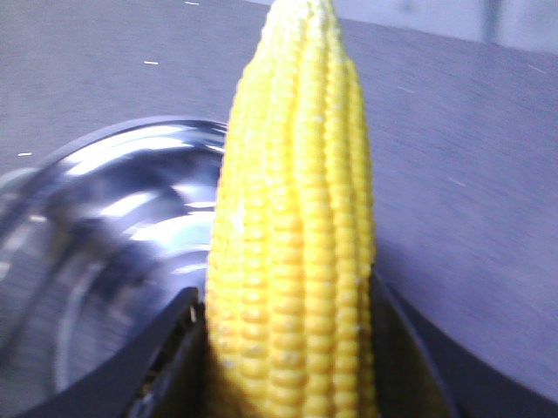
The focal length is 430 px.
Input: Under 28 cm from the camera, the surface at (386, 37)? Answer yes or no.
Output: no
